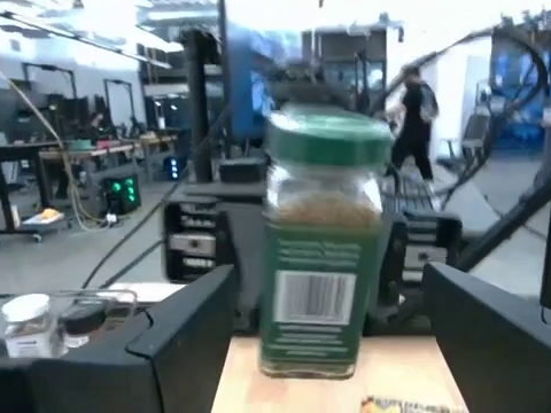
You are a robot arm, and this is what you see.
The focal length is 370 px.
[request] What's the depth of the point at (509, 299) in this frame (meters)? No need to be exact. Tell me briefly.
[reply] The point at (509, 299) appears at a camera distance of 0.08 m.
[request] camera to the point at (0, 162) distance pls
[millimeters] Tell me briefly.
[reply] The point at (0, 162) sits 3661 mm from the camera.
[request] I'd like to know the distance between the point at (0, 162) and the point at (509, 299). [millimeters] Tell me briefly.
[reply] The point at (0, 162) and the point at (509, 299) sit about 4499 mm from each other.
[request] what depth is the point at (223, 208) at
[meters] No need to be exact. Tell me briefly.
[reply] From the lens, the point at (223, 208) is about 0.22 m away.
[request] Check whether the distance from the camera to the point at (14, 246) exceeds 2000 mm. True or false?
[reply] true
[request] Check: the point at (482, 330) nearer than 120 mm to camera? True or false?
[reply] true
